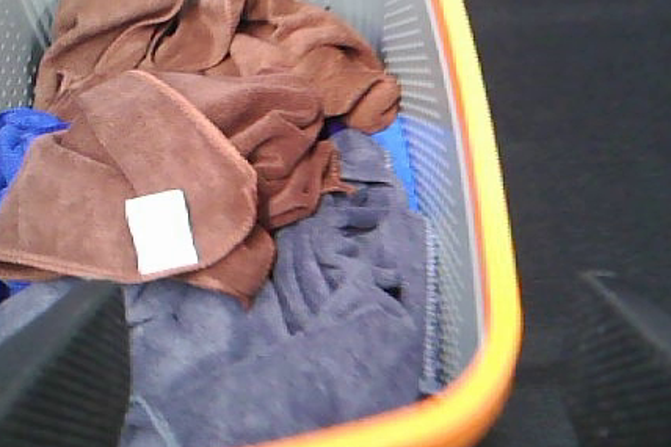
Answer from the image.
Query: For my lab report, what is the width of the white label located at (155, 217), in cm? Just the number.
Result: 2.6
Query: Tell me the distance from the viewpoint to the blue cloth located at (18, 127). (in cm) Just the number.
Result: 45.9
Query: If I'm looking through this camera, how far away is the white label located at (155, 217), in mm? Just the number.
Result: 358
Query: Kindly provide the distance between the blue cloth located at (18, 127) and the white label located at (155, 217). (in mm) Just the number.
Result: 151
